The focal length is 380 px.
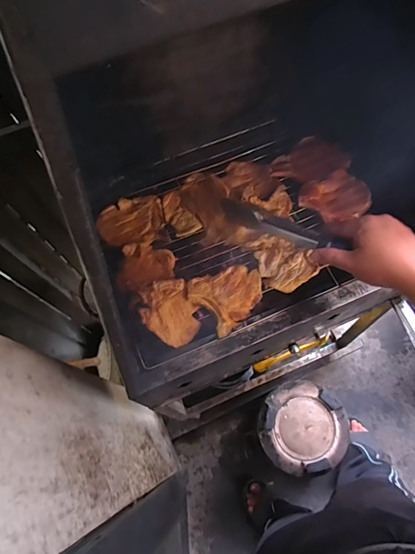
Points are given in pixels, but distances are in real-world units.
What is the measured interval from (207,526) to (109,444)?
0.816 m

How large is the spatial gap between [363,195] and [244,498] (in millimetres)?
1095

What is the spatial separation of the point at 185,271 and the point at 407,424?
3.859 ft

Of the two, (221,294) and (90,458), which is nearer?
(90,458)

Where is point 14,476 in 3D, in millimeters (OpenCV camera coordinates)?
(-174, 181, 349)

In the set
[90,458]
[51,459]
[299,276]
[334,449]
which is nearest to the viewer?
[51,459]

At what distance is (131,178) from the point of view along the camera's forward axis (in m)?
0.754

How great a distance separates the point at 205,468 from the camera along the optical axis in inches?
52.19

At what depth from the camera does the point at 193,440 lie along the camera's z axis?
53.84 inches

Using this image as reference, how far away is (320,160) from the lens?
762 mm

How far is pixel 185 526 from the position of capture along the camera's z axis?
1091 millimetres

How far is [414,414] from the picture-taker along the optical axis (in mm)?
1444

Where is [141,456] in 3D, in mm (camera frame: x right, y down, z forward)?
(-139, 384, 809)

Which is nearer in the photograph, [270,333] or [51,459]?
[51,459]

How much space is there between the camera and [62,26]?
163 millimetres

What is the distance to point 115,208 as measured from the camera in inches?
29.17

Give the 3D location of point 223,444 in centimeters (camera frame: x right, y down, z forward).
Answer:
(6.0, 61.2, 137.5)

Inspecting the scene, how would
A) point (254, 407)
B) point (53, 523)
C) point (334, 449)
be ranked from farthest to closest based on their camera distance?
point (254, 407) → point (334, 449) → point (53, 523)

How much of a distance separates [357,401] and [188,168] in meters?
1.147

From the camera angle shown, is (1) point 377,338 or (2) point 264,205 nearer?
(2) point 264,205

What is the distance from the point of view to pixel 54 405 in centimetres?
50.0

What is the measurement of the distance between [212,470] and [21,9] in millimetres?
1415

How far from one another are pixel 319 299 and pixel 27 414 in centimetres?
46.6
